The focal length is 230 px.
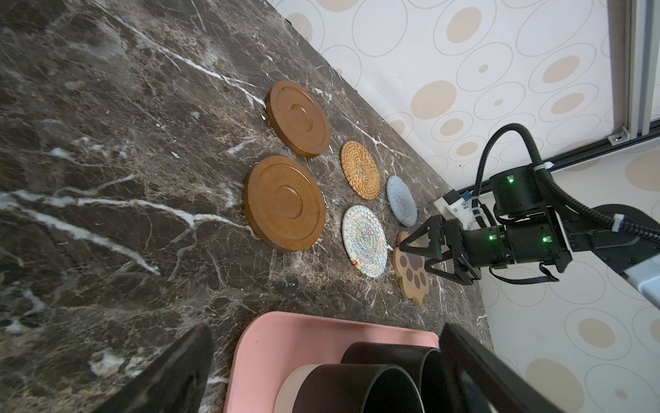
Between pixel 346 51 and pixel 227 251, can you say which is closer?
pixel 227 251

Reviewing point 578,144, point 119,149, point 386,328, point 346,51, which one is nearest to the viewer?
point 119,149

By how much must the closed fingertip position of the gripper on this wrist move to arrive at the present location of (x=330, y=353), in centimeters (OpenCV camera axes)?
(0.4, 10.2, 16.5)

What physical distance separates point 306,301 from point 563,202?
0.344m

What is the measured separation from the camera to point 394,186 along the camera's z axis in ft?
1.592

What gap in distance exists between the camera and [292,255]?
10.47 inches

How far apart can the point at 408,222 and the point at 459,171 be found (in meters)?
0.449

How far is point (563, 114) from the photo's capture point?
0.585 metres

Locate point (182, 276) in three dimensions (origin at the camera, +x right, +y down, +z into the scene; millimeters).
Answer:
(-117, 53, 187)

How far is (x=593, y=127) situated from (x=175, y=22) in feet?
3.079

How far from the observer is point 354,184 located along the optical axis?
387mm

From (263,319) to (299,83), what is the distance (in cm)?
32.7

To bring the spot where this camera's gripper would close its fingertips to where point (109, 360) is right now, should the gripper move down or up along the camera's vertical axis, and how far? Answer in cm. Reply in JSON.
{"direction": "down", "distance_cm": 4.0}

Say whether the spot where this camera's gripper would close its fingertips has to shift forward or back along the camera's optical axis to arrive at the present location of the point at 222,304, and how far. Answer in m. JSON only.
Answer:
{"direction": "forward", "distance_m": 0.107}

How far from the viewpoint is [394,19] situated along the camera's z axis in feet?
1.423

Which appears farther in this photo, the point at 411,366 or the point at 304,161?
the point at 304,161

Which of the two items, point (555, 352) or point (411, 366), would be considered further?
point (555, 352)

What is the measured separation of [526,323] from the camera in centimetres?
64.7

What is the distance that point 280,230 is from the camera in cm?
25.3

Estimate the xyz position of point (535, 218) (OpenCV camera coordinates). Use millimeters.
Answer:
(289, 15, 321)

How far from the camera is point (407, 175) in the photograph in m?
0.566

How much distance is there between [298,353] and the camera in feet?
0.761

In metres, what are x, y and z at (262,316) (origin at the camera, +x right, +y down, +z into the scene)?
(-0.058, 0.092, 0.207)

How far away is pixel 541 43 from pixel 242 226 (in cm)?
64.2

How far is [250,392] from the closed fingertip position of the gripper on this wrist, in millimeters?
149

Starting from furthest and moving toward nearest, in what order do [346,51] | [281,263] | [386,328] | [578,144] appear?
[578,144], [346,51], [386,328], [281,263]

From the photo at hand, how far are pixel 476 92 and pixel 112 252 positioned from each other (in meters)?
0.700
